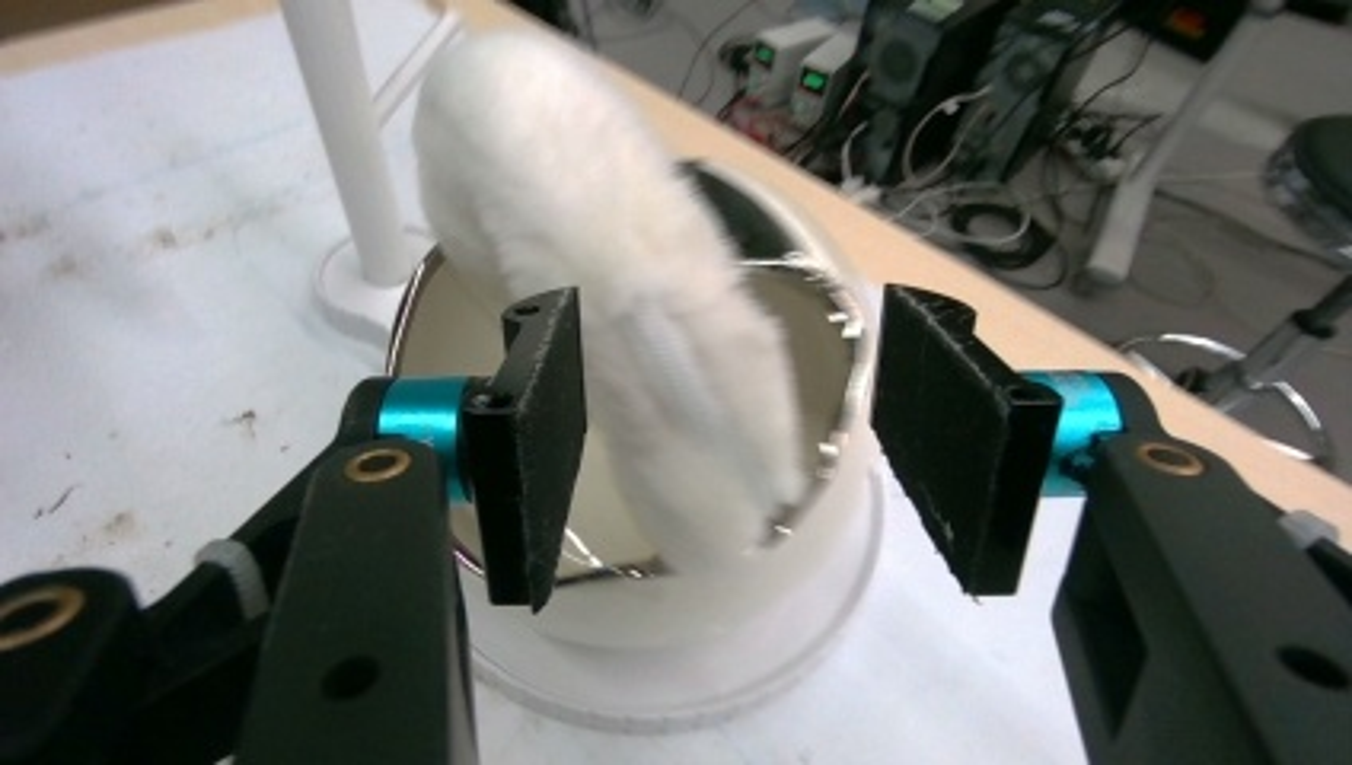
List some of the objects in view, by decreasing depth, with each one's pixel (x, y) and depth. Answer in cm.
white power supply: [776, 55]; 159.9 cm
white power supply: [821, 81]; 154.4 cm
black computer tower: [1041, 52]; 134.7 cm
white pole stand: [1108, 262]; 133.4 cm
black computer tower: [916, 55]; 131.6 cm
white pole stand: [361, 285]; 28.9 cm
white round container: [419, 355]; 19.3 cm

